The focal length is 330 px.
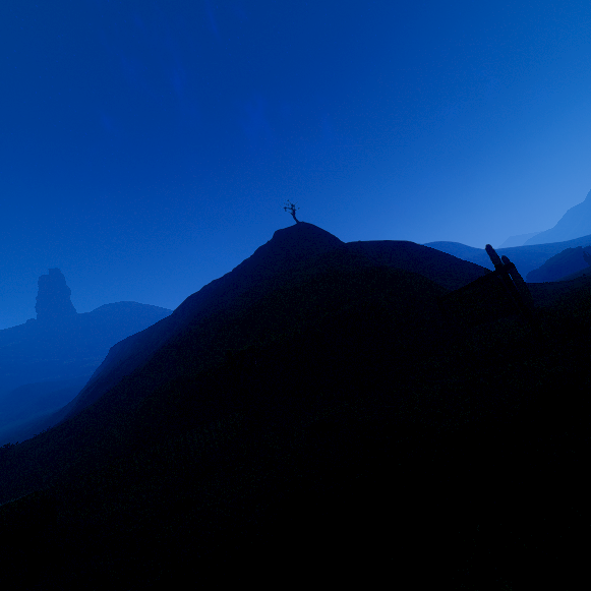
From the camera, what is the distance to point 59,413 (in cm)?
6071

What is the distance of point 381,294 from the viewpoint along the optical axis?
1716cm

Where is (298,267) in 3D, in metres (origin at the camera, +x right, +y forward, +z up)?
(0.26, 30.52, 2.72)

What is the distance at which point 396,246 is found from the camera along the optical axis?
37212mm

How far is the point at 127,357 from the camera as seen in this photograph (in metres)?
53.5

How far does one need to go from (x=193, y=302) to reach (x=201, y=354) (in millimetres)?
31671

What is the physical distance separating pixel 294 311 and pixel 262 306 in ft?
10.2

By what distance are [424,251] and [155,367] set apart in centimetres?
3013

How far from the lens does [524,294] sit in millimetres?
16325

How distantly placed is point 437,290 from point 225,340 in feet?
45.0

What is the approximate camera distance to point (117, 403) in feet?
87.6

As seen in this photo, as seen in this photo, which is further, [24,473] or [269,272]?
[269,272]

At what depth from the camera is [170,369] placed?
86.7 ft

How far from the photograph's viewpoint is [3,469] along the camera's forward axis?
21216 mm

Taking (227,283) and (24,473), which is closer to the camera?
(24,473)

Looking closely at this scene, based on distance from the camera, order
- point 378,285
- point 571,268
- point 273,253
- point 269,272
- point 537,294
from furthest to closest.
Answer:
point 571,268 > point 273,253 > point 269,272 > point 537,294 > point 378,285

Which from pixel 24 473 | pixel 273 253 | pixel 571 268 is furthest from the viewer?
pixel 571 268

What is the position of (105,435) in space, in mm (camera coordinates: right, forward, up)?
(-11340, 19573, -8325)

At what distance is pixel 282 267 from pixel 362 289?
1952 centimetres

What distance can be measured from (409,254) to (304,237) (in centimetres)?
1323

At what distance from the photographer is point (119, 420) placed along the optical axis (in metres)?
21.5

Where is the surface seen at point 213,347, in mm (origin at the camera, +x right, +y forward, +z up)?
(-5640, 22288, -3506)

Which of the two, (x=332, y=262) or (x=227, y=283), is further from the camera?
(x=227, y=283)
